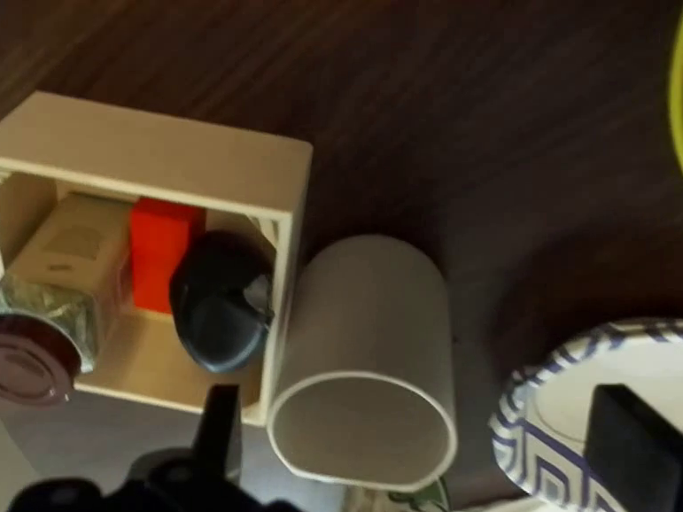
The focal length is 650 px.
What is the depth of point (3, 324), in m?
0.259
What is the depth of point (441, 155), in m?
0.294
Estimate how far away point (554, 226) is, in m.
0.309
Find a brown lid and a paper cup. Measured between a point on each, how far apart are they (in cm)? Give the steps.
Brown lid: at (21, 355), depth ≈ 26.0 cm
Paper cup: at (364, 417), depth ≈ 31.9 cm
Difference in the image plane ≈ 14.7 cm
Depth difference = 31.9 − 26.0 = 5.9 cm
Straight-line distance = √(difference in the image plane² + depth difference²) = √(14.7² + 5.9²) = 15.8 cm
